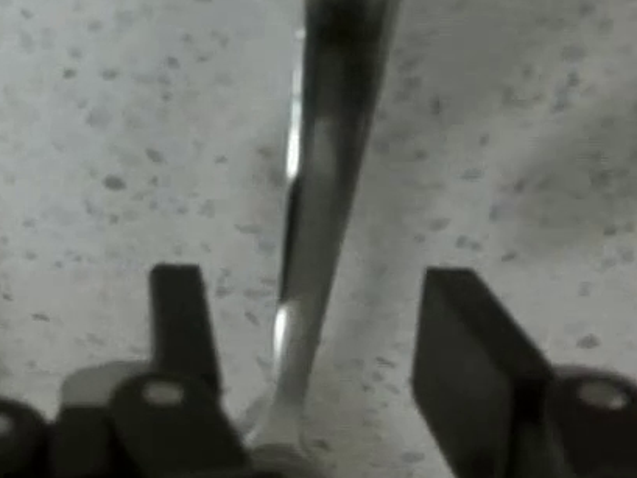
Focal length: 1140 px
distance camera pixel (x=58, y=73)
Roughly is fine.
roughly 0.16 metres
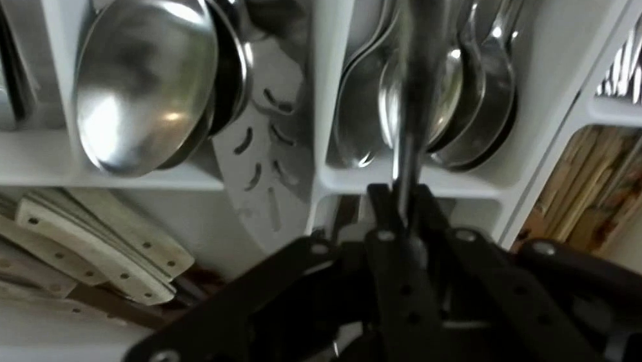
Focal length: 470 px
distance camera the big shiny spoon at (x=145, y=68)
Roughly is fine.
roughly 0.20 metres
